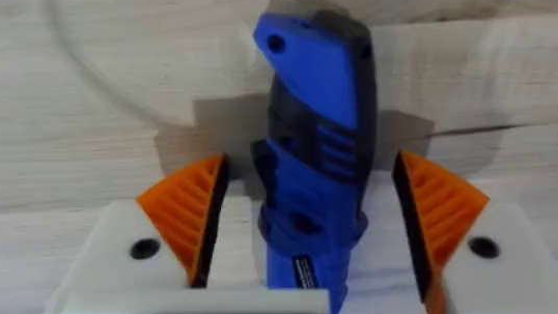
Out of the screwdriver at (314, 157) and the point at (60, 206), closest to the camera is the screwdriver at (314, 157).
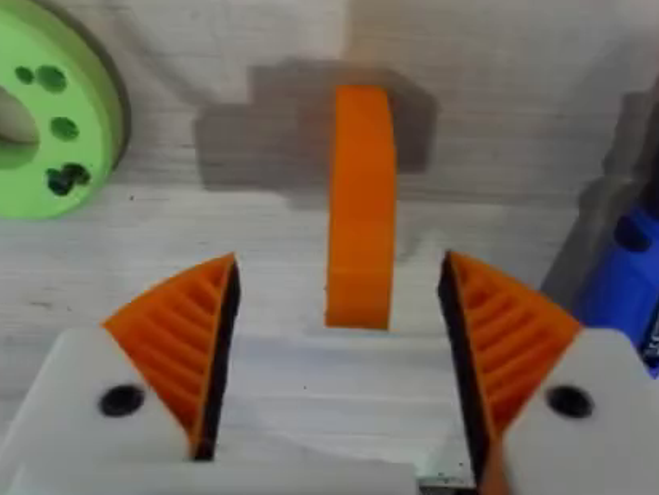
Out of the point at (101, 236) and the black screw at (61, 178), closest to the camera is the black screw at (61, 178).
